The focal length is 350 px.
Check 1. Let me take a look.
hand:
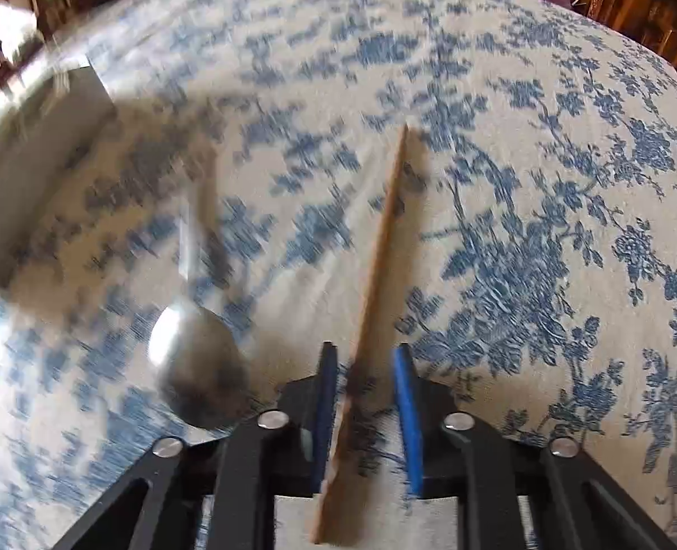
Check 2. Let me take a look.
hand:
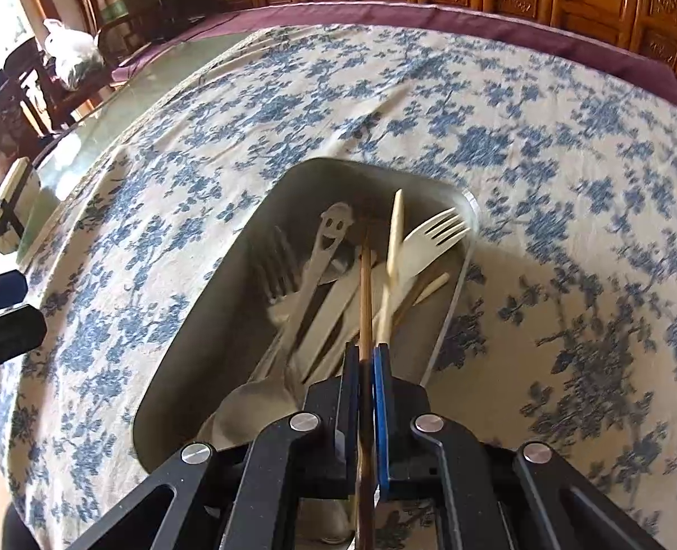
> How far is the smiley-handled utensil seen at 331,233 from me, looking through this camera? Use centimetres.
20.6 cm.
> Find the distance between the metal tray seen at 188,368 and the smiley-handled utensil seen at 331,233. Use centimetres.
11.4 cm.
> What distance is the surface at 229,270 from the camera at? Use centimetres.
18.6 cm.
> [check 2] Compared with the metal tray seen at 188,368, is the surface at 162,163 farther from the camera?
Yes.
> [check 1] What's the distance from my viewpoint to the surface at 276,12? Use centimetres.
28.8 cm.
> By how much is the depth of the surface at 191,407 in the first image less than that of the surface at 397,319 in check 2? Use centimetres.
7.3 cm.
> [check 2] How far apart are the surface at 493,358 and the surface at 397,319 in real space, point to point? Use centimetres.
6.1 cm.
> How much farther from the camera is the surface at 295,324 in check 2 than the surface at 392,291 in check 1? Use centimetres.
4.2 cm.
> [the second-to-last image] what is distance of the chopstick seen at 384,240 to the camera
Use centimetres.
15.3 cm.
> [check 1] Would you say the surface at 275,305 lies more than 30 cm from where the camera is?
No.
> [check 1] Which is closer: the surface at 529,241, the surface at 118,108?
The surface at 529,241.
